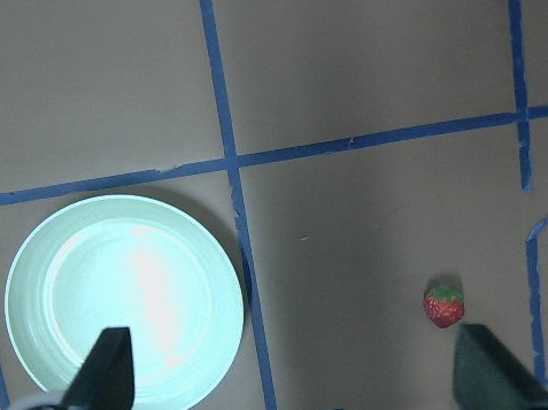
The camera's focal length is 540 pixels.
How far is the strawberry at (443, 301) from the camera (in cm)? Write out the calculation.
Physical span ≈ 3.3 cm
Edge pixels: (435, 286), (454, 323)
Apparent span = sqrt((454 - 435)^2 + (323 - 286)^2) = 42 px
Distance = focal length * physical span / apparent span = 540 * 3.3 / 42 = 42.4 cm
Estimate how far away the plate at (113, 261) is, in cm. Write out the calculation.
Physical span ≈ 19.7 cm
Edge pixels: (14, 261), (237, 347)
Apparent span = sqrt((237 - 14)^2 + (347 - 261)^2) = 239 px
Distance = focal length * physical span / apparent span = 540 * 19.7 / 239 = 44.5 cm
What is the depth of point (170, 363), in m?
0.471
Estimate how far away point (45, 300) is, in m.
0.460
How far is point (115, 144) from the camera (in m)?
0.443
